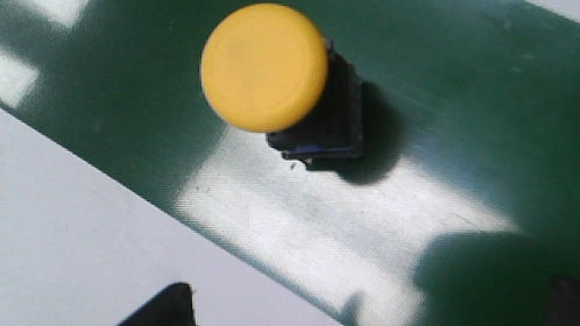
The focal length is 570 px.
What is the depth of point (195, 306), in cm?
30.8
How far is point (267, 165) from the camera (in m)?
0.237
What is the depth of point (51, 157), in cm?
33.4
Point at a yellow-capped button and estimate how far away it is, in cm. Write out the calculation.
Position in the image: (264, 62)
Endpoints: (264, 4), (264, 132)
Apparent span = 132 - 4 = 128 px
Physical span ~ 3.6 cm
Depth = focal length * physical span / apparent span = 570 * 3.6 / 128 = 16.0 cm
